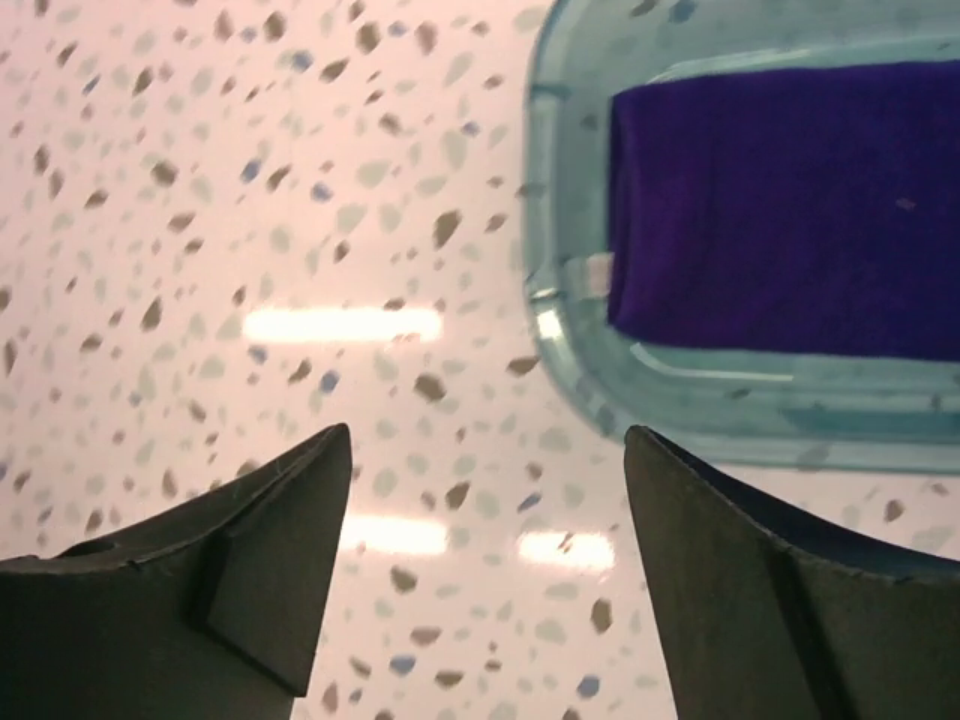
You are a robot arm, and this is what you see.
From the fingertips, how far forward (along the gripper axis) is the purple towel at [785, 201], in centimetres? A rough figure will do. 19 cm
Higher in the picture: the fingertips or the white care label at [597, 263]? the white care label at [597, 263]
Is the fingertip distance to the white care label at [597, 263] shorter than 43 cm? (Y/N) Y
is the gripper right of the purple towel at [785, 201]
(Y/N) N
